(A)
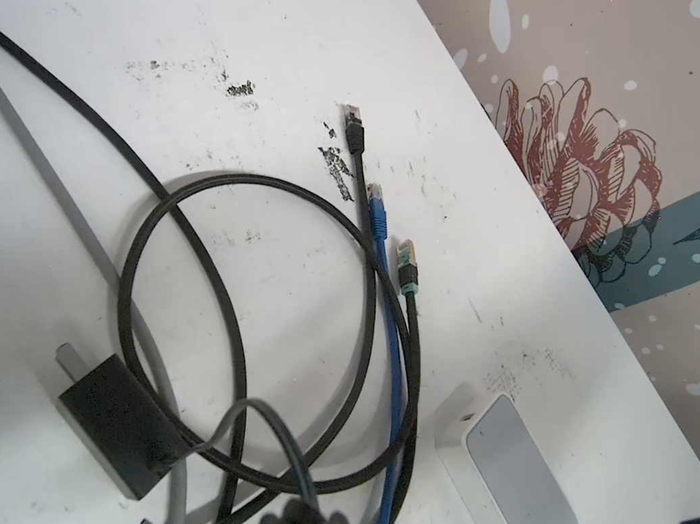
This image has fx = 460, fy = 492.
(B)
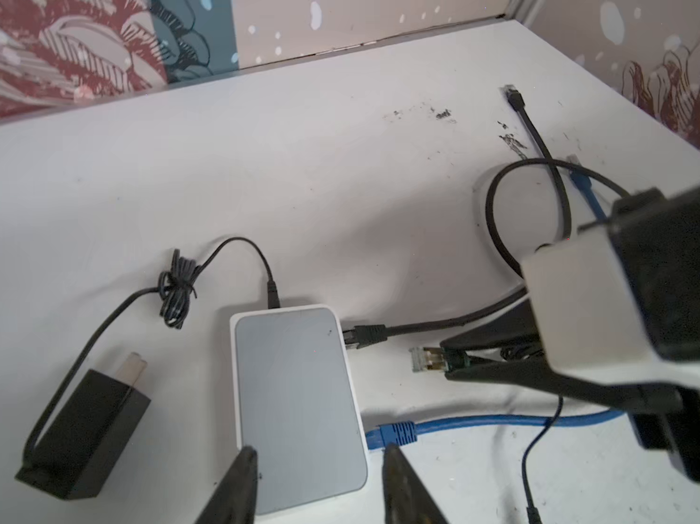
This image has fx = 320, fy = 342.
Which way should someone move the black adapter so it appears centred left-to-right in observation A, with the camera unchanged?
right
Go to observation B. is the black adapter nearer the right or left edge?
left
